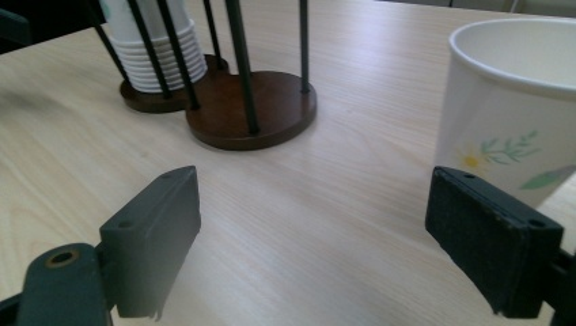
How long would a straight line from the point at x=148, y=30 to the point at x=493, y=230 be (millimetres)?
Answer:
Roughly 258 mm.
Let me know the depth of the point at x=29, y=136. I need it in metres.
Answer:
Roughly 0.251 m.
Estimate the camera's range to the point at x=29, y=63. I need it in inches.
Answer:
Roughly 15.3 in.
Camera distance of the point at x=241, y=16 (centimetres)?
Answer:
Roughly 15.6 cm.
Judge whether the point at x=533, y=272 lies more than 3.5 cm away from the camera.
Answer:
Yep.
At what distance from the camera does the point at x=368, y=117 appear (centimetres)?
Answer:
Roughly 23.0 cm.
